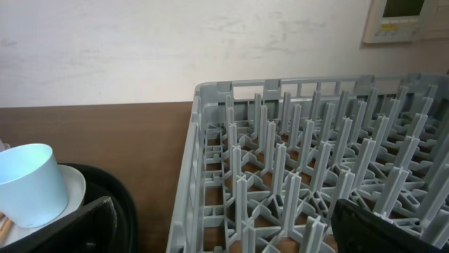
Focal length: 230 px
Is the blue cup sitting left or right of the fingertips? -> left
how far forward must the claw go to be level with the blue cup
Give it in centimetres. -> 12.6cm
